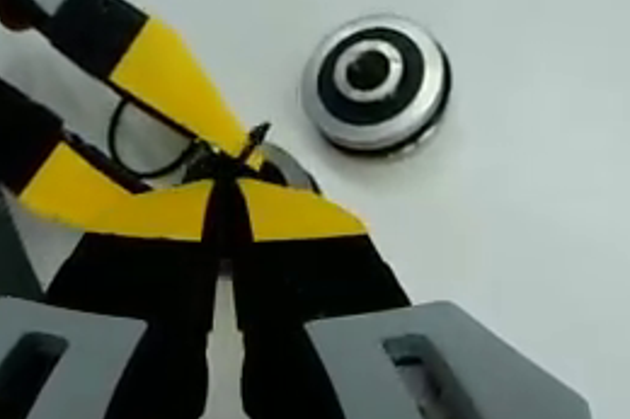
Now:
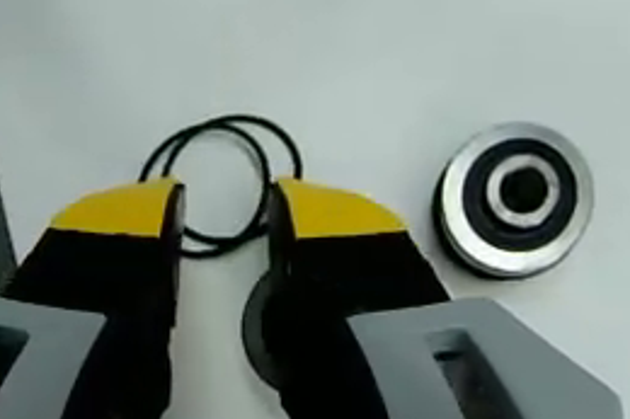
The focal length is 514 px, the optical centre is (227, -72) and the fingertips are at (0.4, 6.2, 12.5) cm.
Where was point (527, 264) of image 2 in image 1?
[389, 133]
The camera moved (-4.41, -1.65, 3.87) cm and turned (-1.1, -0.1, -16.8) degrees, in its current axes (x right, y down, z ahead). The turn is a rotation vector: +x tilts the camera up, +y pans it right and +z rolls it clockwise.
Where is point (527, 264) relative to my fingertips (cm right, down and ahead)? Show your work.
Match in image 1: (389, 133)
Lens distortion: too large to triangulate
Depth ≈ 8.5 cm
Right of the camera ≈ 6.9 cm
Down from the camera ≈ 7.7 cm
Offset = (right, down, depth) - fingertips = (6.9, 7.7, 8.5) - (0.4, 6.2, 12.5) = (6.5, 1.5, -4.0) cm
Between the fingers? no
